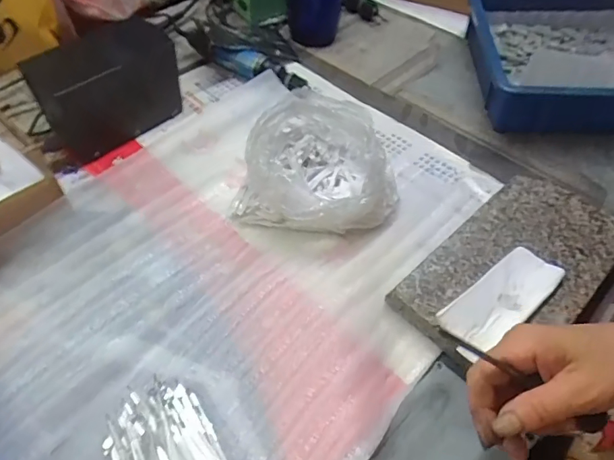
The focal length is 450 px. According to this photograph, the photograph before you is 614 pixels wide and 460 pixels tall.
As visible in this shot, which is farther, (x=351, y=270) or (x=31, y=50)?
(x=31, y=50)

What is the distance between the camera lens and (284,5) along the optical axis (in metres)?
0.797

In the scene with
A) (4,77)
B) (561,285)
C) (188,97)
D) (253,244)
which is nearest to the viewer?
(561,285)

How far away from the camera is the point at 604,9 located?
71.6 centimetres

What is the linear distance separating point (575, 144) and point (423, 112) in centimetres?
20.3

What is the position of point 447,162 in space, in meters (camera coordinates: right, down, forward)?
(0.176, -0.085, 0.567)

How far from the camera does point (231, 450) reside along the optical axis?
0.356 meters

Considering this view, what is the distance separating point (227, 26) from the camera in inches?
30.11

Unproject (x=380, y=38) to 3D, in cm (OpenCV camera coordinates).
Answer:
(13.3, -34.6, 81.5)

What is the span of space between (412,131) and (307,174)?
18.3 cm

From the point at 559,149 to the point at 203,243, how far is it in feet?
1.557

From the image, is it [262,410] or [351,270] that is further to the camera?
[351,270]

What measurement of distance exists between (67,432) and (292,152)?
1.110 feet

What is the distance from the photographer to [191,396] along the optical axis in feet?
1.231

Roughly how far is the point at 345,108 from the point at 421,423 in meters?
0.325

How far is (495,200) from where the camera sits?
0.489 metres

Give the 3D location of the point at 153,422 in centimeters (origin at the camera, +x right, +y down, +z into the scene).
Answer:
(-12.1, 15.1, 35.4)

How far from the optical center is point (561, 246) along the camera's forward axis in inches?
17.73

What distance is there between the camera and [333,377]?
14.51 inches

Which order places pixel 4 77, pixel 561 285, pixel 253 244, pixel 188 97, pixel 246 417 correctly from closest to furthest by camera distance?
pixel 246 417
pixel 561 285
pixel 253 244
pixel 188 97
pixel 4 77

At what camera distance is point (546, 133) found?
0.608 m

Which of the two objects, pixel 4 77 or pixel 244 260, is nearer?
pixel 244 260

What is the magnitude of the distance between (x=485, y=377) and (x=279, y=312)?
0.190 meters
